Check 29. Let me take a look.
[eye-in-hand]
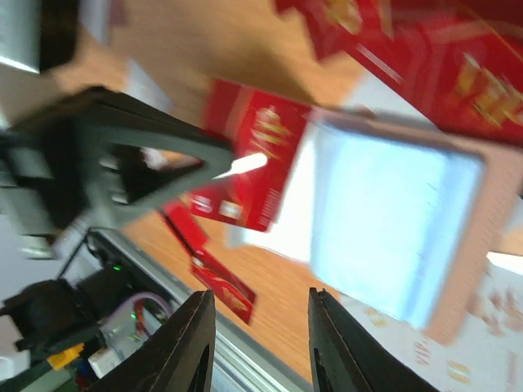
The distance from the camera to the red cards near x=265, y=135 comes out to 17 cm.
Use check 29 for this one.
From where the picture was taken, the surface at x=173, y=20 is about 20 cm away.
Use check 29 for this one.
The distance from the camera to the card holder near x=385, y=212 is 15 cm.
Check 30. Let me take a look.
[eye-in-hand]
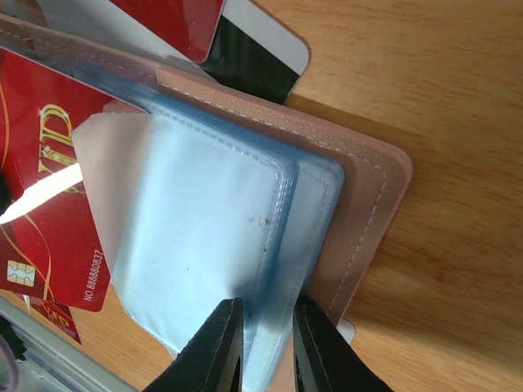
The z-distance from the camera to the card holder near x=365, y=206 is 7 cm.
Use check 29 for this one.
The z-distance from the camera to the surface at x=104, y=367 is 80 cm.
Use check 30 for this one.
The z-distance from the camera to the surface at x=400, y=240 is 7 cm.
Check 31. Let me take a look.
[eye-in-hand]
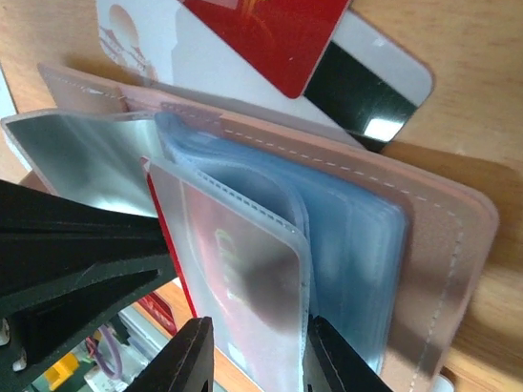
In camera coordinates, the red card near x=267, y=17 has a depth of 7 cm.
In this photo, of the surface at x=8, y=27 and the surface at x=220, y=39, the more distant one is the surface at x=8, y=27.
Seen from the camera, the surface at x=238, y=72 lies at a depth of 8 cm.
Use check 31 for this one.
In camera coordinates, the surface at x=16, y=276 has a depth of 9 cm.
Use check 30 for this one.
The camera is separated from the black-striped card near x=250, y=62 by 7 cm.
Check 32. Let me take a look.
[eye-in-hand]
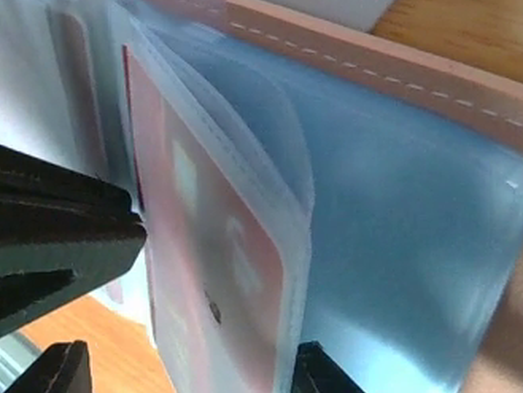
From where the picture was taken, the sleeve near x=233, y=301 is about 9 cm away.
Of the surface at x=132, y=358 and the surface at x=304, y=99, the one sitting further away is the surface at x=132, y=358.
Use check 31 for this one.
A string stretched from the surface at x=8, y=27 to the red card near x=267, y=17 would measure 15 cm.
